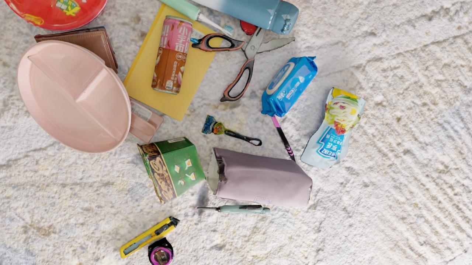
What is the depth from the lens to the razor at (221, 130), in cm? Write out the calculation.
Edges: (204, 123), (262, 142)
True span across the line of sight ≈ 13.7 cm
Apparent span = √((262 - 204)² + (142 - 123)²) = 61 px
Focal length ≈ 340 px
Distance from the camera = focal length · true span / apparent span = 340 · 13.7 / 61 = 76.4 cm
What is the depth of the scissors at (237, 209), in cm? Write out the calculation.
Edges: (198, 209), (270, 209)
True span across the line of sight ≈ 15.6 cm
Apparent span = 270 - 198 = 72 px
Distance from the camera = focal length · true span / apparent span = 340 · 15.6 / 72 = 73.7 cm
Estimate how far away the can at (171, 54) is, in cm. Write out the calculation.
Edges: (179, 17), (164, 92)
True span across the line of sight ≈ 15.3 cm
Apparent span = √((179 - 164)² + (92 - 17)²) = 76 px
Distance from the camera = focal length · true span / apparent span = 340 · 15.3 / 76 = 68.4 cm
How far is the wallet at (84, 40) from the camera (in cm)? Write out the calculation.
Edges: (34, 36), (117, 68)
True span across the line of sight ≈ 16.9 cm
Apparent span = √((117 - 34)² + (68 - 36)²) = 89 px
Distance from the camera = focal length · true span / apparent span = 340 · 16.9 / 89 = 64.6 cm
